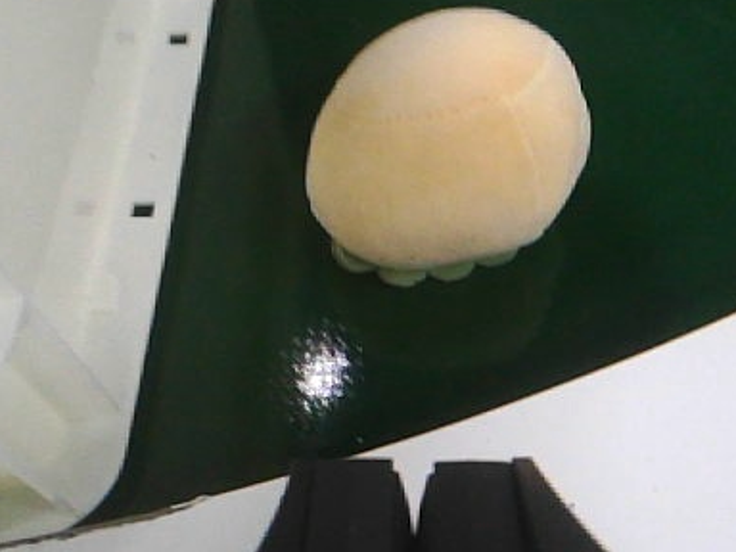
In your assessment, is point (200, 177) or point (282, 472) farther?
point (200, 177)

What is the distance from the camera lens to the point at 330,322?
12.73 inches

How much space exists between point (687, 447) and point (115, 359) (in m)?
0.178

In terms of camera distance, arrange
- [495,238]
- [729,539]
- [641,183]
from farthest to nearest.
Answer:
[641,183] > [495,238] > [729,539]

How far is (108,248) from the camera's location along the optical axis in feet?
1.080

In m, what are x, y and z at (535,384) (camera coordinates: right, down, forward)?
(0.054, 0.035, 0.304)

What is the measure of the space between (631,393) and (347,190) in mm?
106

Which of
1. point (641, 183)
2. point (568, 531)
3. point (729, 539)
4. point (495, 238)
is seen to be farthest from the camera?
point (641, 183)

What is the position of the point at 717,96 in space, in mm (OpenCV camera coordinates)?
(138, -71, 371)

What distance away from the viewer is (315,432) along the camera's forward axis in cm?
30.4

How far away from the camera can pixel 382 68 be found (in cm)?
29.5

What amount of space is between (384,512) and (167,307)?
0.244 metres

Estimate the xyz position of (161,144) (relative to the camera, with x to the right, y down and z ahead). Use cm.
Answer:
(-7.6, -4.9, 35.8)

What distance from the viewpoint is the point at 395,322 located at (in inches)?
12.65

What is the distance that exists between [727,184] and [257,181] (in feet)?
0.572

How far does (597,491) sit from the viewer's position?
26.7 centimetres

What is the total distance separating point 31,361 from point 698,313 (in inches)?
8.19

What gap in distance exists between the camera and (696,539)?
25.6 centimetres

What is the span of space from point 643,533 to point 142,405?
158 millimetres

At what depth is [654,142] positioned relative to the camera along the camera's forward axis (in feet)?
1.177

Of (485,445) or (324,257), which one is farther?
(324,257)

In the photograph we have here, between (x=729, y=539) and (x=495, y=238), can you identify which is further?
(x=495, y=238)

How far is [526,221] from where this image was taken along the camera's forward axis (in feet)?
0.962
